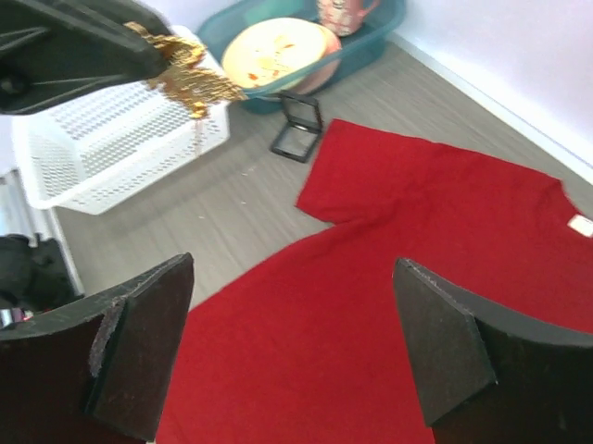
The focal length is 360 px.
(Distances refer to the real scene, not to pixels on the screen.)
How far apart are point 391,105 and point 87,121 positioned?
57.2 centimetres

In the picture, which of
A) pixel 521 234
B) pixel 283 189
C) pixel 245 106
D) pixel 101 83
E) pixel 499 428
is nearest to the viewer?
pixel 499 428

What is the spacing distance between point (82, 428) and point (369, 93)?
659 mm

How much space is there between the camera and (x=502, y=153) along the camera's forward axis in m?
0.55

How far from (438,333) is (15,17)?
16.6 centimetres

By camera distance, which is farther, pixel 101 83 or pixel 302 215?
pixel 302 215

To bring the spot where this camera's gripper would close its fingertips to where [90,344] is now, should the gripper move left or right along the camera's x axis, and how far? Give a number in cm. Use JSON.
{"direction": "left", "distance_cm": 4.1}

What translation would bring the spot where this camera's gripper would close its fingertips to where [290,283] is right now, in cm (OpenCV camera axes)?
(-0.8, 6.9, 36.3)

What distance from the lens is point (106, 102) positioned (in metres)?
0.69

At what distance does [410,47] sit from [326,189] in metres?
0.35

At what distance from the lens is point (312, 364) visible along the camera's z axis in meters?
0.46

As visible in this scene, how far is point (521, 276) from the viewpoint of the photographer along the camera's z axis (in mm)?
464

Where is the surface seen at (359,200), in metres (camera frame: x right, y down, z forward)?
(0.093, -0.032, 0.552)

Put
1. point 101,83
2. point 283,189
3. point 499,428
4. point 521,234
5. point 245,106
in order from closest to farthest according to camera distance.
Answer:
point 499,428, point 101,83, point 521,234, point 283,189, point 245,106

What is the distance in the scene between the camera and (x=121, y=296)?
0.10 meters

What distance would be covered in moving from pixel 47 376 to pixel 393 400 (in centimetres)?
43.6

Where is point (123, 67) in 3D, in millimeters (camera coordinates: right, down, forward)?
(-62, -55, 129)

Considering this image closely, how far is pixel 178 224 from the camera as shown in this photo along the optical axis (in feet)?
1.94

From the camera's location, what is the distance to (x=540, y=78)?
0.52 meters

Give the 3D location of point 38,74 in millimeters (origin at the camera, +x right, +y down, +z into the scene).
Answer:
(-103, -59, 142)

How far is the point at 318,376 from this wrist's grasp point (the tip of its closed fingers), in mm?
351

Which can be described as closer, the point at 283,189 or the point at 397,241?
the point at 397,241

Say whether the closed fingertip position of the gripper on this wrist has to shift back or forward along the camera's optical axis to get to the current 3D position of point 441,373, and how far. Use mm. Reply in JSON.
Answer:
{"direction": "back", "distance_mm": 49}

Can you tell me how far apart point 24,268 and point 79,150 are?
1.011 ft

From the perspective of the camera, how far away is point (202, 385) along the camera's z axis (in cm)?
47.1

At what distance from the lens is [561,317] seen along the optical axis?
1.426 feet

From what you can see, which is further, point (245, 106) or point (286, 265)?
point (245, 106)
